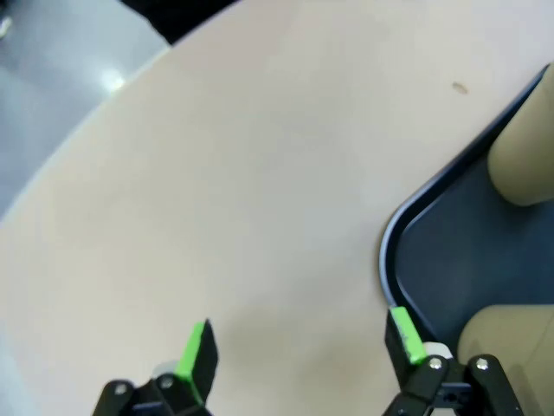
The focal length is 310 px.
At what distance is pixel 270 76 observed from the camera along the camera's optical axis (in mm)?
277

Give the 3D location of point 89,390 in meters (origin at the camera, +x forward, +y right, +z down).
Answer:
(0.258, -0.200, 0.190)

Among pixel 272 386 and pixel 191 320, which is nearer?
pixel 272 386

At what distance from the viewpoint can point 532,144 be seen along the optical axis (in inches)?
5.93

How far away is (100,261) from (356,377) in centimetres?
25.6

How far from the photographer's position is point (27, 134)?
1.383 metres

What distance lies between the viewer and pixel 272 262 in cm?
24.6

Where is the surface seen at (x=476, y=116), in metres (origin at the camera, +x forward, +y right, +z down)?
(0.232, 0.177, -0.086)

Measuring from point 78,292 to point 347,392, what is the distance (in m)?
0.276

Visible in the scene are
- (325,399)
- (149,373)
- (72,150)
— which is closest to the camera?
(325,399)

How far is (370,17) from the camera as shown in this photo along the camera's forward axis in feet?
0.883

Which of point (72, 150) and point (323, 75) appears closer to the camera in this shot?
point (323, 75)

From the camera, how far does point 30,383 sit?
0.905ft

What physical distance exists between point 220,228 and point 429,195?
0.171 m

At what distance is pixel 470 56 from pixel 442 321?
0.809 ft

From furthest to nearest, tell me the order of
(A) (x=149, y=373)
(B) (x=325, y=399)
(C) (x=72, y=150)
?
(C) (x=72, y=150)
(A) (x=149, y=373)
(B) (x=325, y=399)

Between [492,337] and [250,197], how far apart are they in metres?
0.211

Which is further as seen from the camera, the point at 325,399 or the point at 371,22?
the point at 371,22

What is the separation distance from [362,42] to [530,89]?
181 millimetres

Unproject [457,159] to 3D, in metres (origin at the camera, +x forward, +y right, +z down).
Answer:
(0.226, 0.148, -0.043)

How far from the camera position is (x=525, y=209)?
0.208 metres

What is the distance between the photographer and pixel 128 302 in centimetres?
26.4

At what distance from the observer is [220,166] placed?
0.269 meters
